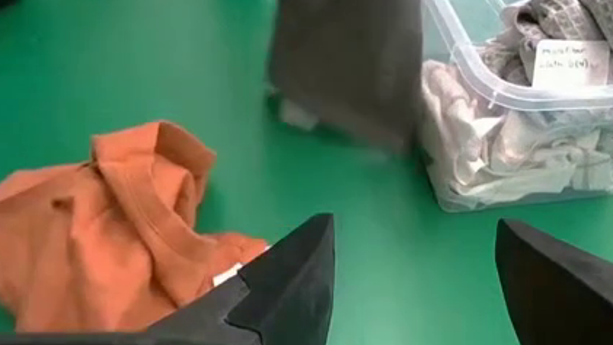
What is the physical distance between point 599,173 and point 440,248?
134 millimetres

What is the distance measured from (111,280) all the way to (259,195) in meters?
0.142

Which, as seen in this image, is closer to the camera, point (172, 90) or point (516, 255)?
point (516, 255)

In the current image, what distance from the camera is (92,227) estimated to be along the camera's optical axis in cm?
25.7

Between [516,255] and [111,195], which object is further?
[111,195]

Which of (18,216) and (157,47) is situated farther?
(157,47)

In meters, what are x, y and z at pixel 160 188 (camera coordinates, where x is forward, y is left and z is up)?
(0.261, 0.075, -0.008)

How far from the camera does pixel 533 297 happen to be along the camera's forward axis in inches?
3.23

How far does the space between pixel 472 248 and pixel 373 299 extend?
9.0cm

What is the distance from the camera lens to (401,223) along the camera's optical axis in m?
0.363

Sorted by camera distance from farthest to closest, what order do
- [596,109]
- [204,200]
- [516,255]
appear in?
1. [204,200]
2. [596,109]
3. [516,255]

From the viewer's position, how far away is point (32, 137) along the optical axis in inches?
15.65

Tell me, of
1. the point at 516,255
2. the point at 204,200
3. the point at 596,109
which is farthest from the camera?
the point at 204,200

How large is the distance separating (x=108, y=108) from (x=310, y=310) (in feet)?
1.262

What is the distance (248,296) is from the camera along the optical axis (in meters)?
0.070

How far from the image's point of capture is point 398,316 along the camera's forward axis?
0.316 m

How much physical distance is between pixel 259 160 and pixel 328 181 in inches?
2.29

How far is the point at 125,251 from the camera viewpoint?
260 mm

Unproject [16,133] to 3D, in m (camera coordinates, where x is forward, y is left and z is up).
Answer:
(0.399, 0.221, 0.031)

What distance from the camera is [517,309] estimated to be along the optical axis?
3.54 inches

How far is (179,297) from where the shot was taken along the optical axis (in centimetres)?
27.0

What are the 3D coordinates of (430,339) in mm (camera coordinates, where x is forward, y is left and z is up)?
(307, -82, -110)

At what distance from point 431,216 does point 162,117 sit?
0.239 metres
